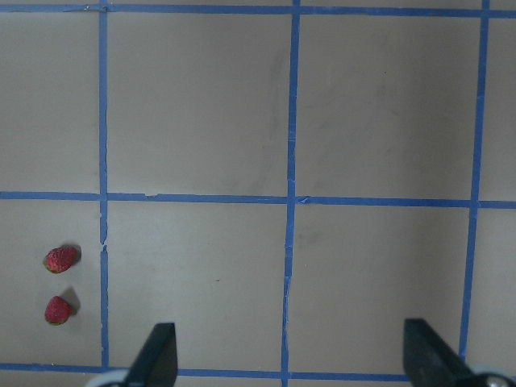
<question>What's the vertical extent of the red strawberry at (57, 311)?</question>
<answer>Approximately 1.1 inches</answer>
